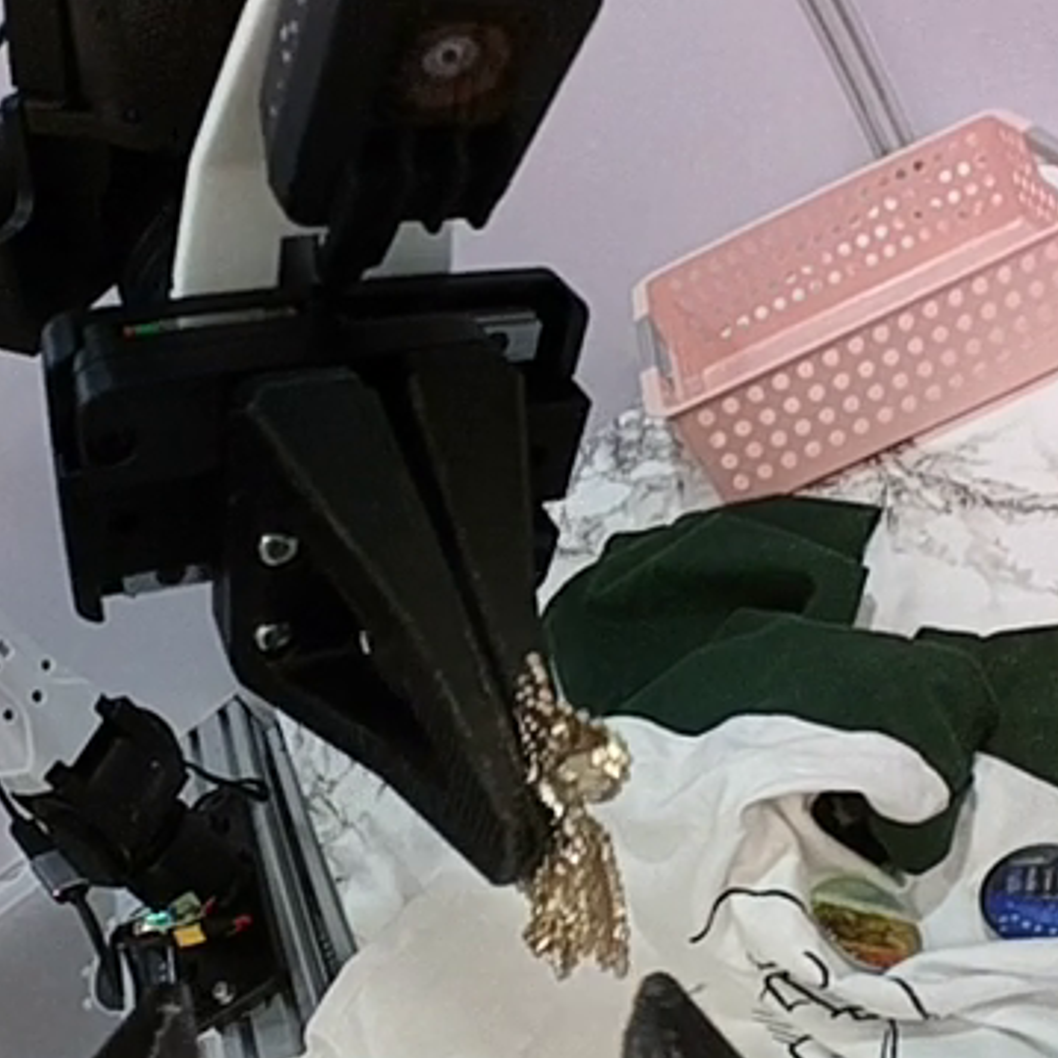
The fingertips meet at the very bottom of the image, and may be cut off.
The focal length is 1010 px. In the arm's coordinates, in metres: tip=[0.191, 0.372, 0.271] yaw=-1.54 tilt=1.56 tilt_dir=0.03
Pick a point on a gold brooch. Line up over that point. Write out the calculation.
Gold brooch: pixel (573, 867)
Going straight down, the gripper lands: below the picture
Gap right in the picture ≈ 0.015 m
Gap up in the picture ≈ 0.027 m
Picture right, in the arm's axes = (cos(yaw), sin(yaw)) = (cos(-1.54), sin(-1.54)) = (0.031, -1.000)
Picture up, in the arm's axes = (-sin(yaw), cos(yaw)) = (1.000, 0.031)
Move = gap right × picture right + gap up × picture up = 0.015 × (0.031, -1.000) + 0.027 × (1.000, 0.031) = (0.027, -0.014) m
Target = tip + move = (0.191, 0.372) + (0.027, -0.014) = (0.218, 0.358) m
Length of the move = √(0.027² + (-0.014)²) = 0.030 m
Lined up before the move (within 0.02 m)? 0.030 ≥ 0.02, so no
